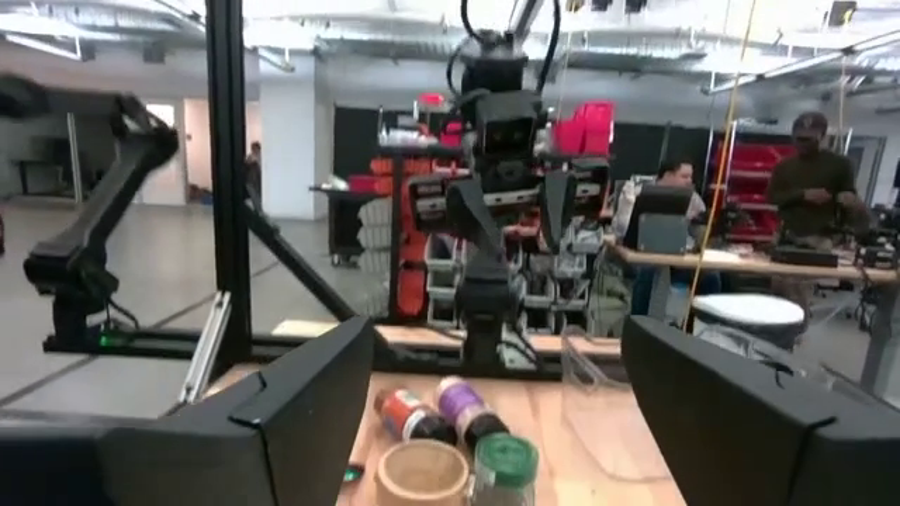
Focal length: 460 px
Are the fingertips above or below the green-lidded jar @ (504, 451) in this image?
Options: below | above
above
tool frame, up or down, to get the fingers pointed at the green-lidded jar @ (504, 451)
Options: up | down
down
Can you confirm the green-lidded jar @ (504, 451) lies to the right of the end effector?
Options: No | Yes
Yes
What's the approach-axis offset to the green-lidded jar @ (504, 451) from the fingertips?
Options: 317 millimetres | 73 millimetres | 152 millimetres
152 millimetres
